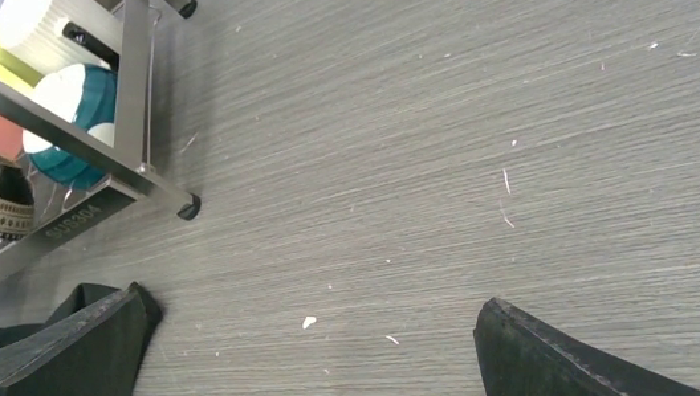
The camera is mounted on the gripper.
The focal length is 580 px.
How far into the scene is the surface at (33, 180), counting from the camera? The camera sees the surface at (33, 180) at a depth of 534 mm.
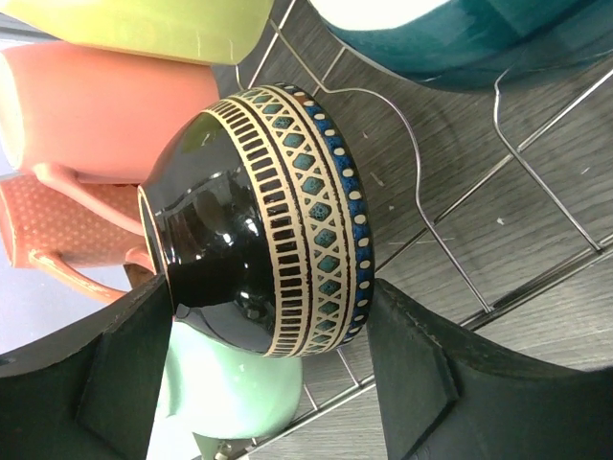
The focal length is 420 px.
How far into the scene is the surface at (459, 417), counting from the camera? The camera sees the surface at (459, 417) at a depth of 68 mm.
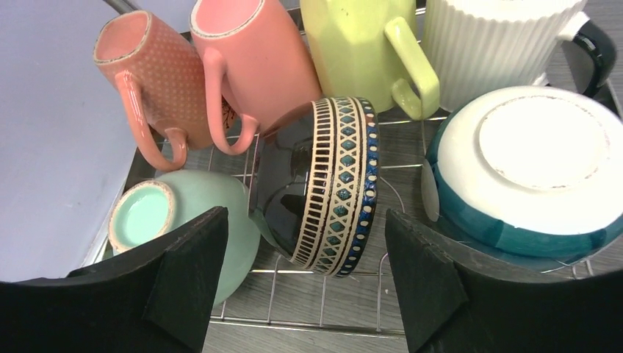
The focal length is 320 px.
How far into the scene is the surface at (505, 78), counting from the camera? The camera sees the surface at (505, 78) at a depth of 196 mm.
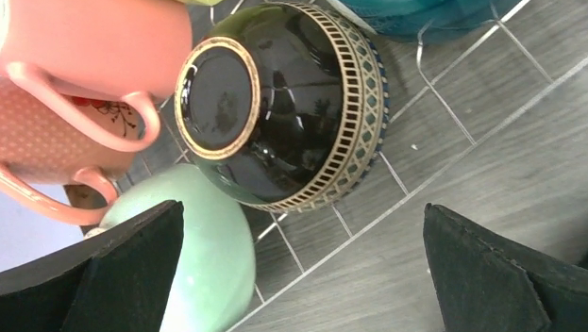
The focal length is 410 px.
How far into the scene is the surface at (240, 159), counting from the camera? The camera sees the surface at (240, 159) at a depth of 177 mm.
